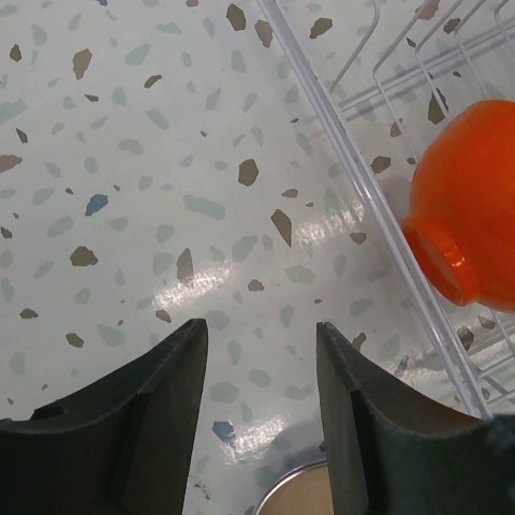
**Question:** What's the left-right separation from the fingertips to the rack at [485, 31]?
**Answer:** Around 15.3 cm to the right.

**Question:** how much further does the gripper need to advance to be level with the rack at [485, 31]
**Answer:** Around 23.4 cm forward.

